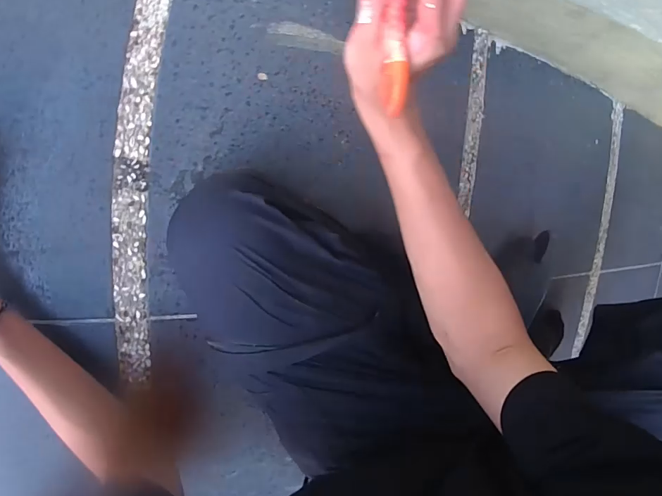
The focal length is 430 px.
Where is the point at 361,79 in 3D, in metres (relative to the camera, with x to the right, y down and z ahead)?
(0.022, -0.129, 0.314)

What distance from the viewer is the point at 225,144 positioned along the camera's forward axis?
0.405m

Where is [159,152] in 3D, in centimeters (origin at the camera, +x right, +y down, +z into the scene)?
(-16.2, -8.6, 37.4)

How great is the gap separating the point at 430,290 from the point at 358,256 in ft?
0.233

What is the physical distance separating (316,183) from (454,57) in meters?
0.262

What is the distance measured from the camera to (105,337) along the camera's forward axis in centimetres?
38.8

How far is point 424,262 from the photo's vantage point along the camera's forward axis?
0.370 metres

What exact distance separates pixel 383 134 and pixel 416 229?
3.36 inches

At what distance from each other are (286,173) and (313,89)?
0.093 meters

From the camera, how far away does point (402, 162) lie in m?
0.344

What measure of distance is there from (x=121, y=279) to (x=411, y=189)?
0.932ft

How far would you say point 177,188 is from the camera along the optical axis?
393 mm

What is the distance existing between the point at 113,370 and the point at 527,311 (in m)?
0.536

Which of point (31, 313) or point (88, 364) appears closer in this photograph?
point (31, 313)

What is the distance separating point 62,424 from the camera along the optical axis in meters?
0.323

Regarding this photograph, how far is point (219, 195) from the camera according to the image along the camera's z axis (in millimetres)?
306

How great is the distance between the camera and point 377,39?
27.9 cm

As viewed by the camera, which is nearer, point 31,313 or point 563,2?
point 31,313

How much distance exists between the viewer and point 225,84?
38.7 cm

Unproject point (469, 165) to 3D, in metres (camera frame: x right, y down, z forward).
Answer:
(0.192, -0.114, 0.573)
